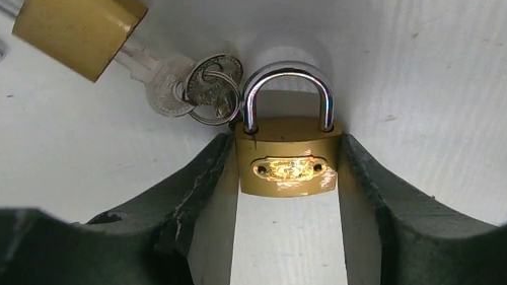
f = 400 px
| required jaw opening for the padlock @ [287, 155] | 3.6 cm |
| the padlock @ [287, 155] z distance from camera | 13.5 cm |
